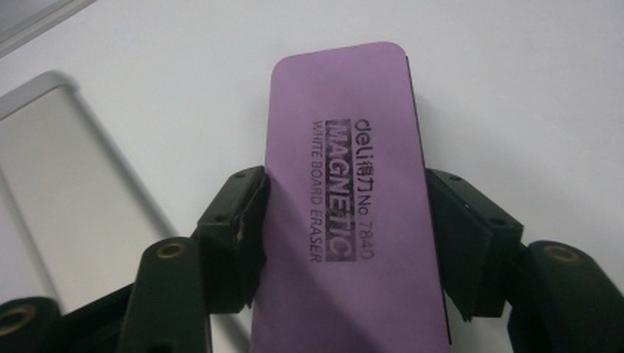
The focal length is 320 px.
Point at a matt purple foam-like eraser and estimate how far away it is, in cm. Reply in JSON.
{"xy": [349, 294], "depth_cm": 7.6}
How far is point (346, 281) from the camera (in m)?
0.077
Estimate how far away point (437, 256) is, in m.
0.076
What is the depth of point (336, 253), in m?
0.080
